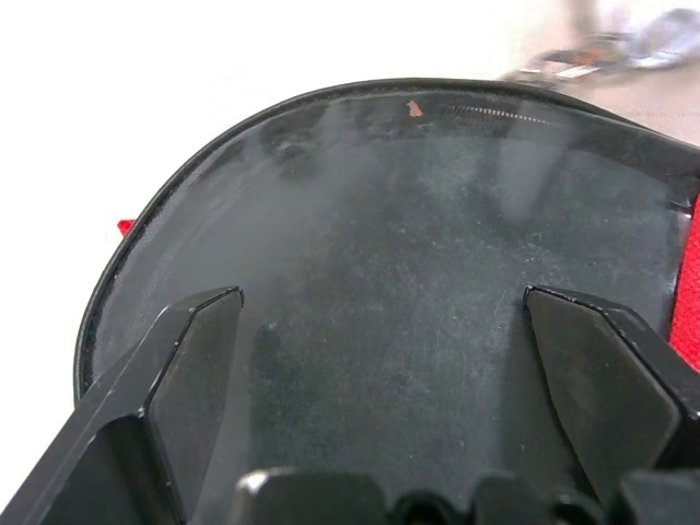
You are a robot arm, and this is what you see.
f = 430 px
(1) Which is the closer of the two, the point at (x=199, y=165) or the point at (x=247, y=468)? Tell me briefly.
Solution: The point at (x=247, y=468), I think.
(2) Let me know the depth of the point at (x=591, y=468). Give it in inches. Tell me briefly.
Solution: Looks like 3.1 in.
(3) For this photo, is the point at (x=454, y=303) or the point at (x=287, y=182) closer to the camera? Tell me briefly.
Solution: The point at (x=454, y=303) sits closer.
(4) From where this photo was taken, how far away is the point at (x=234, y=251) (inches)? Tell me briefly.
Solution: Depth: 4.7 in.
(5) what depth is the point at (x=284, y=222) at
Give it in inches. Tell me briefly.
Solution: Its depth is about 4.8 in.
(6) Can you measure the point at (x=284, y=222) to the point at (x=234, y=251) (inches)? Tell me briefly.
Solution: ~0.6 in
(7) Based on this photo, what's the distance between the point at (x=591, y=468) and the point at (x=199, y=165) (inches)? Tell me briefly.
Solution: About 4.8 in apart.
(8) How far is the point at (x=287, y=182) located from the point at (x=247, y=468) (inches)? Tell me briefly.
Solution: ~3.0 in
